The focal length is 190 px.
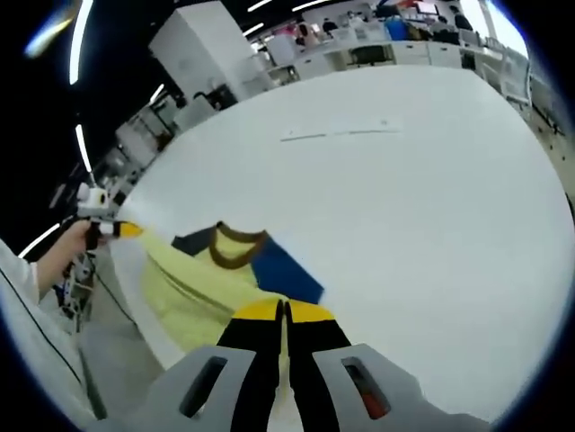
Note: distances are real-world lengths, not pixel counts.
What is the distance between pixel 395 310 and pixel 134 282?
63.1cm

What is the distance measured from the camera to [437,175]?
21.1 centimetres

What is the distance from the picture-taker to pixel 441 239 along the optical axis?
6.53 inches

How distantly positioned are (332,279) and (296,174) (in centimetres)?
21.3

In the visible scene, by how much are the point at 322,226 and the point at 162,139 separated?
607.3 centimetres

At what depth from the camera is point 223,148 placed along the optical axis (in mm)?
639

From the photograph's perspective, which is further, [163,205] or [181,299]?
[163,205]

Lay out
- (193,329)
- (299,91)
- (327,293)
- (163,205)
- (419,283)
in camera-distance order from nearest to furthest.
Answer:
(419,283) → (327,293) → (193,329) → (163,205) → (299,91)

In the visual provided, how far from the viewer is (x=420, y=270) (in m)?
0.163

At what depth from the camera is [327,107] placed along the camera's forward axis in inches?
18.83

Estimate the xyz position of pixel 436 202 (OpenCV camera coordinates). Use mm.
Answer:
(200, -20, 193)

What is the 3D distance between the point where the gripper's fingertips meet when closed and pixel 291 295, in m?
0.090

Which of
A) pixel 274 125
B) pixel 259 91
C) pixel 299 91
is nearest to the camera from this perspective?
pixel 274 125

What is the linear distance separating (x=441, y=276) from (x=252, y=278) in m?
0.235

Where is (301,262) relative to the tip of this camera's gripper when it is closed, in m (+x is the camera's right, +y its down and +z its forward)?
(0.011, 0.002, 0.112)

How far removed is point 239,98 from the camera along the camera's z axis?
235.2 cm

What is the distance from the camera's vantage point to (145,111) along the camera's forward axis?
3786mm

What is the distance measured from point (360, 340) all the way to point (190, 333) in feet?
0.799

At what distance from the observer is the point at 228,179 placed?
46.5 cm

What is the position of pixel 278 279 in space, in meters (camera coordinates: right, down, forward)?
(-0.008, 0.078, 0.231)

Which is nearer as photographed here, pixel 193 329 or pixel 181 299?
pixel 193 329

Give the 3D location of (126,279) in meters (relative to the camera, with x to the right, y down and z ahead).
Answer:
(-0.537, 0.211, 0.458)

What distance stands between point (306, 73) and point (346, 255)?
91.58 inches

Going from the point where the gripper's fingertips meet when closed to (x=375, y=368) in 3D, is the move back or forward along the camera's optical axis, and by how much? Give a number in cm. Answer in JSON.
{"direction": "back", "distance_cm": 8.6}

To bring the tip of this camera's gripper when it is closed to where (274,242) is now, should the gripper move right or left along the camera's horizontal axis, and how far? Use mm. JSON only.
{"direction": "left", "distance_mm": 25}

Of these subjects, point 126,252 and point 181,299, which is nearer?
point 181,299

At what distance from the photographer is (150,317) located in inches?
11.95
